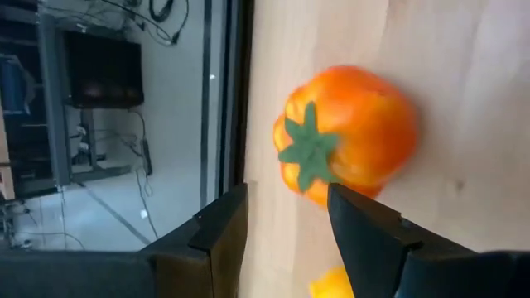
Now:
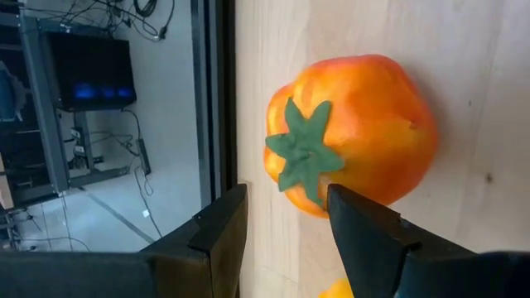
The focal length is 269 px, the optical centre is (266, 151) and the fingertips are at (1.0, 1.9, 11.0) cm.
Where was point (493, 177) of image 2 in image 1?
[463, 184]
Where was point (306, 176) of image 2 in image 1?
[310, 176]
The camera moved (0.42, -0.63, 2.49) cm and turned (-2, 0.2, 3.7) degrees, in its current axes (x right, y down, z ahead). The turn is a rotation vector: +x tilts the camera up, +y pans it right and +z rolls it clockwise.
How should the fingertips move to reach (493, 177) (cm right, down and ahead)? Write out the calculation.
In image 1: (463, 184)
Lens distortion: small
Corrected for the turn = (463, 184) rotated by (2, -0.2, -3.7) degrees = (462, 162)
Disparity in x = 462 - 493 = -31 px
Pixels from centre = 462 - 266 = 196 px
Depth = (focal length · move right - pixels from centre · move ahead) / disparity = (269 · 0.42 - 196 · 2.49) / (-31) = (112.98 - 488.04) / (-31) = -375.06 / (-31) = 12.1 cm
Right of the camera = (x - centre x) · depth / focal length = (493 - 266) · 12.1 / 269 = 10.2 cm
Down from the camera = (y - centre y) · depth / focal length = (177 - 151) · 12.1 / 269 = 1.2 cm
Offset = (right, down, depth) - fingertips = (10.2, 1.2, 12.1) - (1.0, 1.9, 11.0) = (9.2, -0.7, 1.1) cm
Would closing now pinch that exact spot? no
